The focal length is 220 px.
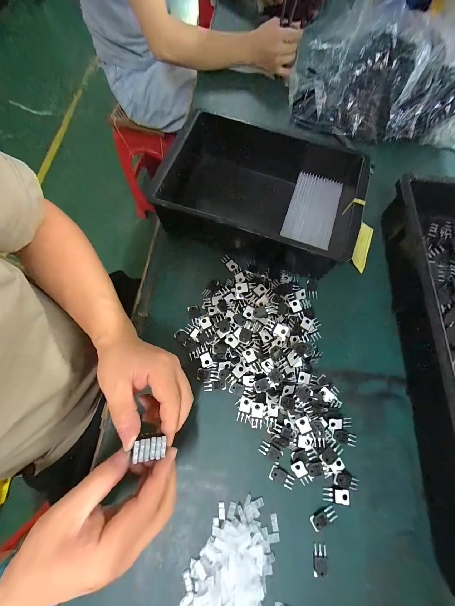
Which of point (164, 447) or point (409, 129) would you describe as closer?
point (164, 447)

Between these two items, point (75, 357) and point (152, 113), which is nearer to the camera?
point (75, 357)

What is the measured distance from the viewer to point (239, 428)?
0.292 m

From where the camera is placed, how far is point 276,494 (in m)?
0.274

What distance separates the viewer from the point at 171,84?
638mm

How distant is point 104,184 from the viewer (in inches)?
59.39

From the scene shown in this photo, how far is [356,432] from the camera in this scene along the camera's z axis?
0.295m

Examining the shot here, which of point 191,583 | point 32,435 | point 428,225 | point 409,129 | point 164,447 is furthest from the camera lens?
point 409,129

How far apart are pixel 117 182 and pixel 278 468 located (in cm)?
173.9

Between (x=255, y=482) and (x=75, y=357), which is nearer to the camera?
(x=255, y=482)

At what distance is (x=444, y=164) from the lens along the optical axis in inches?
19.65

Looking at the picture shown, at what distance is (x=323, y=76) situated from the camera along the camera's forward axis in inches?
17.37

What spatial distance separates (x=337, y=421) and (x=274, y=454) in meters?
0.094

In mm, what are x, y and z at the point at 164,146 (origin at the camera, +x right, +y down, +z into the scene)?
(-230, -575, 805)

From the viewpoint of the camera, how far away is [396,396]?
0.992 ft

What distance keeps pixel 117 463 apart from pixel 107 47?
99.8cm

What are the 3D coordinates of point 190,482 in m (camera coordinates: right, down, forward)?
(-0.046, 0.226, 0.277)

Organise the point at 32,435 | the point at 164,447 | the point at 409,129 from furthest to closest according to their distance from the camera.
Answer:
the point at 409,129 → the point at 32,435 → the point at 164,447

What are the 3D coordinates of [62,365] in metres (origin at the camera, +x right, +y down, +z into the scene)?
(-0.215, 0.082, 0.287)

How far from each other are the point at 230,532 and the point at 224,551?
18 mm

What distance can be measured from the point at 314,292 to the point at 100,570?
1.212 feet

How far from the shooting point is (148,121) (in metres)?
0.747

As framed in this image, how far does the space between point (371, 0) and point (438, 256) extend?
44.9 cm
